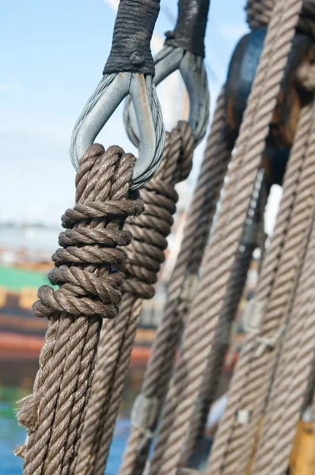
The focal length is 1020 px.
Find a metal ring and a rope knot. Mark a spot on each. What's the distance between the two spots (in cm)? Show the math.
Metal ring: pixel (142, 118), depth ≈ 100.1 cm
Rope knot: pixel (158, 213), depth ≈ 120.1 cm
Offset in the image plane ≈ 9.0 cm
Depth offset = 120.1 − 100.1 = 20.0 cm
Total distance = √(offset in the image plane² + depth offset²) = √(9.0² + 20.0²) = 21.9 cm
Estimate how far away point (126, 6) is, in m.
1.02
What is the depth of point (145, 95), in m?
1.01
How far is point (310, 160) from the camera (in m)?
1.41
